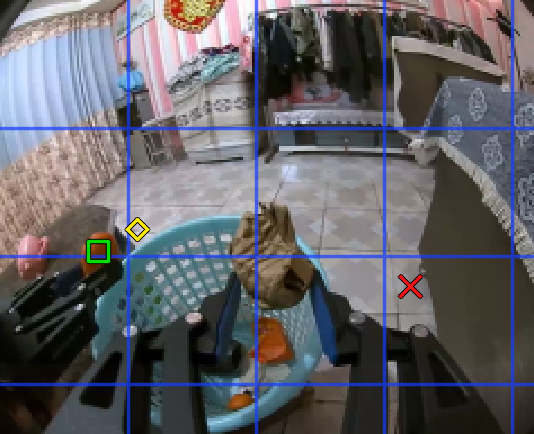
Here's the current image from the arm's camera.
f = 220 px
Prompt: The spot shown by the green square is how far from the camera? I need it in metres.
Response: It's roughly 0.13 m from the lens.

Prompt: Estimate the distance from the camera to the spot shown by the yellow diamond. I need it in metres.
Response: Maybe 1.29 m.

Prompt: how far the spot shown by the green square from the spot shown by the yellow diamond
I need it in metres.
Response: approx 1.37 m

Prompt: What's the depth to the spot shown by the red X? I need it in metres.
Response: It's about 0.65 m away.

